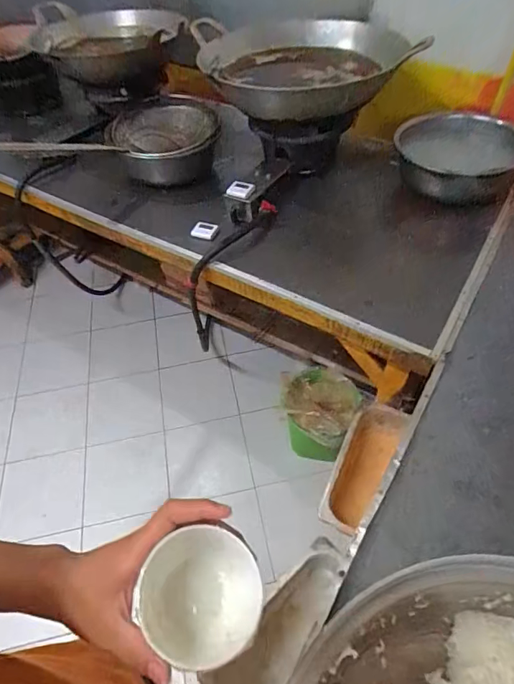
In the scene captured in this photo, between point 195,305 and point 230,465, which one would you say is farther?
point 195,305

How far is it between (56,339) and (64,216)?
36.25 inches

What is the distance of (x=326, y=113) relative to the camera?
1.07 meters

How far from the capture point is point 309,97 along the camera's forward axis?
1013mm

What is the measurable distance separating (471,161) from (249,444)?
1157mm

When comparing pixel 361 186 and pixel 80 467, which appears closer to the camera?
pixel 361 186

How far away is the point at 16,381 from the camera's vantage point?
188.3 cm

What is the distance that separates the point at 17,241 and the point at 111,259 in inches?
19.52

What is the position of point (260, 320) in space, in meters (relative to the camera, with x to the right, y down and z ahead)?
(0.015, -0.079, 1.592)

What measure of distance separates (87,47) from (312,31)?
27.88 inches

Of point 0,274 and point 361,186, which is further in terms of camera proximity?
point 0,274

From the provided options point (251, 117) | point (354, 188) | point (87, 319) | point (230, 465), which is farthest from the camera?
point (87, 319)

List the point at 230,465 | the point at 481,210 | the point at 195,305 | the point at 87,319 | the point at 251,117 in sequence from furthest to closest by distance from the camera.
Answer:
the point at 87,319 > the point at 195,305 > the point at 230,465 > the point at 251,117 > the point at 481,210

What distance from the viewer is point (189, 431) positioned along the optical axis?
165.2 cm

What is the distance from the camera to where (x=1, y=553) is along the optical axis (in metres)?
0.37

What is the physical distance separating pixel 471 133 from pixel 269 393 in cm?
106.5

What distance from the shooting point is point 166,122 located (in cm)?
129.5

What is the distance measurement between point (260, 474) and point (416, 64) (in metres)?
1.30

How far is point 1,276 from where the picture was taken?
2.04m

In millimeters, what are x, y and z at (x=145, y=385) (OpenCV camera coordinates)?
(-478, 186, 1820)

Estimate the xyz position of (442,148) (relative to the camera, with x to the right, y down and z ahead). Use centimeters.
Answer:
(50.5, -52.7, 115.6)

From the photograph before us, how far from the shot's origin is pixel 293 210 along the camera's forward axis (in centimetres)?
111.1

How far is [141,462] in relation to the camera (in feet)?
5.24
